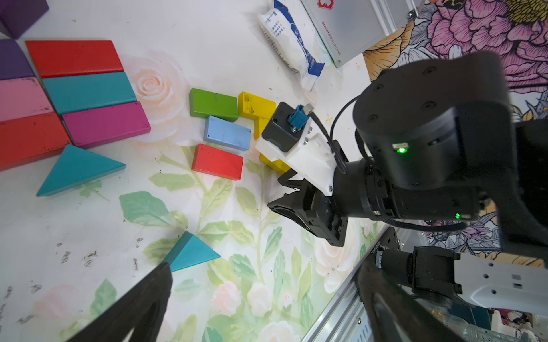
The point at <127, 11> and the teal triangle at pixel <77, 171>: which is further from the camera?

The point at <127, 11>

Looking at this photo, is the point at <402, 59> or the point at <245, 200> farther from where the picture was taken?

The point at <402, 59>

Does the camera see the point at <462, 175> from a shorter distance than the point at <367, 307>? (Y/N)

N

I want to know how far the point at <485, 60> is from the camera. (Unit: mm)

97 mm

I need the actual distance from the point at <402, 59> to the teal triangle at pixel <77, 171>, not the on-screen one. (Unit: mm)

726 mm

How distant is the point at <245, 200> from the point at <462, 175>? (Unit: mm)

218 mm

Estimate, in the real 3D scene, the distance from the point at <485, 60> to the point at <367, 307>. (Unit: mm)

130 mm

